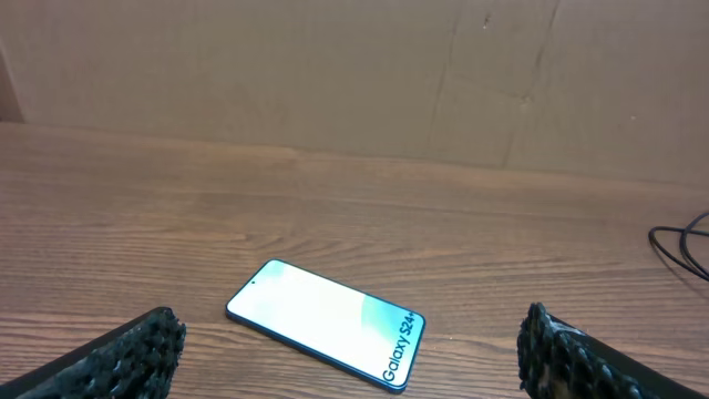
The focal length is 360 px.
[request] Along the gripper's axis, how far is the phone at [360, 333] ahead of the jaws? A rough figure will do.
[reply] Approx. 0.14 m.
